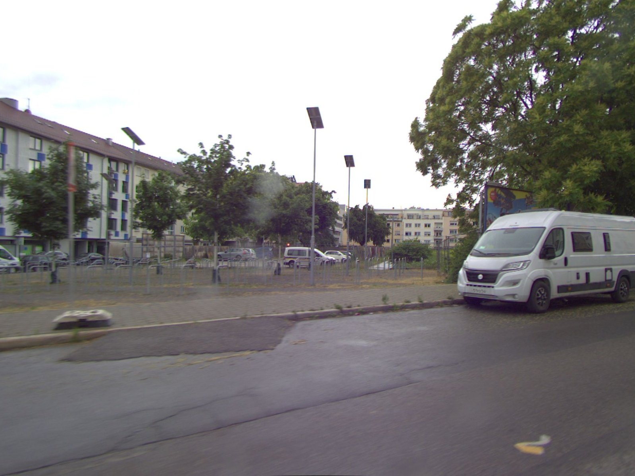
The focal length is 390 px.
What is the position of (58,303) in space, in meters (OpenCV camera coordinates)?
(-6.80, 1.66, 10.30)

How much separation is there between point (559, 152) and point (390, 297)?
10.3 metres

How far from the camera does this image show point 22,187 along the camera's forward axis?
58.1 feet

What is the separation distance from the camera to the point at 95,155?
51724 mm

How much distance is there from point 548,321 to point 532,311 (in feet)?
3.83

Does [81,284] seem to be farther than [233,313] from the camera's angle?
Yes

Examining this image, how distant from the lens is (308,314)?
8446 millimetres

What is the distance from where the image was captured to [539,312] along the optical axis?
8.97 metres

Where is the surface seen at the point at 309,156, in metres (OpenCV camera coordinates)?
(-0.30, -3.08, 15.36)

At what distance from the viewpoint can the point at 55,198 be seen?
17.3m

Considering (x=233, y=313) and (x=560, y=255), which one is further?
(x=560, y=255)

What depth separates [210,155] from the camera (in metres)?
16.2

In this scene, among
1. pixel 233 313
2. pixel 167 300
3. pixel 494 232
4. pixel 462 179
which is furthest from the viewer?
pixel 462 179

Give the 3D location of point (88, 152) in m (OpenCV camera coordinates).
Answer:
(-29.63, -10.66, 50.92)

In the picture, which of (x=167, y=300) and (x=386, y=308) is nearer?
(x=386, y=308)

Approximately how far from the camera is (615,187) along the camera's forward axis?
17.1 meters

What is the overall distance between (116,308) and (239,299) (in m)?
2.74

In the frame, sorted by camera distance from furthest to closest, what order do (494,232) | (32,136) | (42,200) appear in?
(32,136), (42,200), (494,232)

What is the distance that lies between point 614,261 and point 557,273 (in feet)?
9.79

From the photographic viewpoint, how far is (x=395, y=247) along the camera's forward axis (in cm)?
3419

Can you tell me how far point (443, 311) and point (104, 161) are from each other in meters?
57.1

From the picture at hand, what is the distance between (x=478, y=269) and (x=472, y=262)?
294mm

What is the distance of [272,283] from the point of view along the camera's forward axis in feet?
49.8
